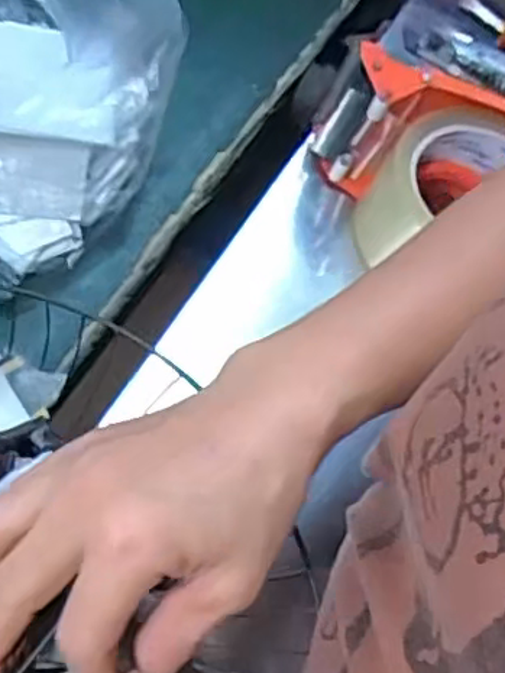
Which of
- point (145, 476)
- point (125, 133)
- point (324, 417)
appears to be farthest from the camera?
point (125, 133)

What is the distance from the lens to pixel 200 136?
0.599 m

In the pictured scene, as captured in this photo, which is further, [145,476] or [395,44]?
[395,44]

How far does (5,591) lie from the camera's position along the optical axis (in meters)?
0.265

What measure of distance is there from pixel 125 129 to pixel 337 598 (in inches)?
13.37

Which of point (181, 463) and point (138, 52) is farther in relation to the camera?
point (138, 52)

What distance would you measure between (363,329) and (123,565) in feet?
0.436

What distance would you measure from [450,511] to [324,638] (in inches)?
4.92

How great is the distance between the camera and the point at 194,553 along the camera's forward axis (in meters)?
0.267

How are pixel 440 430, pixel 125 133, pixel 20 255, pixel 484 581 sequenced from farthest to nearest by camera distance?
1. pixel 125 133
2. pixel 20 255
3. pixel 440 430
4. pixel 484 581

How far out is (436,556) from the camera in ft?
0.749

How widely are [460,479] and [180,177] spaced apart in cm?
40.5

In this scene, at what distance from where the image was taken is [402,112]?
0.529 metres

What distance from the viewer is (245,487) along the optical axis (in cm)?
27.9

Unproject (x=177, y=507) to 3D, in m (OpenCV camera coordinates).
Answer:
(-0.025, 0.056, 0.266)

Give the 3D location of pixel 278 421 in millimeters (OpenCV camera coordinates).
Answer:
(9, 31, 294)

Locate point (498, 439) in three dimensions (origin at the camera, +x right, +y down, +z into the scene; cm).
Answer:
(6.1, 2.6, 21.4)

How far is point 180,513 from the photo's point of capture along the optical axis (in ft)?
0.870

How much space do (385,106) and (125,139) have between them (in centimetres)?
16.0

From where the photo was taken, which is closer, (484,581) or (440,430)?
(484,581)

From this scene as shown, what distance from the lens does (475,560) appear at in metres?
0.206

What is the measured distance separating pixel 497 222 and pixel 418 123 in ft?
0.616

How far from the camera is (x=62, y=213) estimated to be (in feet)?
1.654
